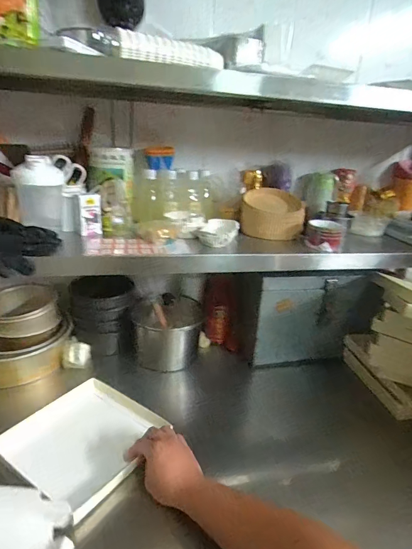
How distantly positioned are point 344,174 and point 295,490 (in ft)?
2.763

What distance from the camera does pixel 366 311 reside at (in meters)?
0.913

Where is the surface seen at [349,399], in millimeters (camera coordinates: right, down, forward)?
(349, 303, 856)

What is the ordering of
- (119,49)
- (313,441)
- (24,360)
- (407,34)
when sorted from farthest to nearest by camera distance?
1. (407,34)
2. (313,441)
3. (24,360)
4. (119,49)

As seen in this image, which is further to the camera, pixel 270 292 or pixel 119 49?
pixel 270 292

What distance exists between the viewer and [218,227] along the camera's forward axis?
0.862 meters

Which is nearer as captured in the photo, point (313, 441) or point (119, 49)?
point (119, 49)

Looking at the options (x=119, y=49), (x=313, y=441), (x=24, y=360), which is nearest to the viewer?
(x=119, y=49)

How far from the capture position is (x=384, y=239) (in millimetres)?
945

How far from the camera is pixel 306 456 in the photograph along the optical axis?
0.879 meters

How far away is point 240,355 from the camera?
3.042 feet

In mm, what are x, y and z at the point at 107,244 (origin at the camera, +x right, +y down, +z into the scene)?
(-205, -64, 735)

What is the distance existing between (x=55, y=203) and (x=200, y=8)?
21.62 inches

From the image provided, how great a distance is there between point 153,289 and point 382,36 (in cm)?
98.3

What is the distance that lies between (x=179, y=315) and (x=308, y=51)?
72.8 centimetres

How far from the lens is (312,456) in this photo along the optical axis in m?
0.872

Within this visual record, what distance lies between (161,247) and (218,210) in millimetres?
272

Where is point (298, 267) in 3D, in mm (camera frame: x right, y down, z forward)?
(219, -17, 839)

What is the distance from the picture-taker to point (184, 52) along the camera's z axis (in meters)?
0.620

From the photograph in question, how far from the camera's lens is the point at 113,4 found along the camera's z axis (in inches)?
28.40

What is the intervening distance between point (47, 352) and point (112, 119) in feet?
1.862

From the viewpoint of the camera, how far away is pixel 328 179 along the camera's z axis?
95.1 cm

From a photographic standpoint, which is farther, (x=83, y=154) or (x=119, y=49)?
(x=83, y=154)
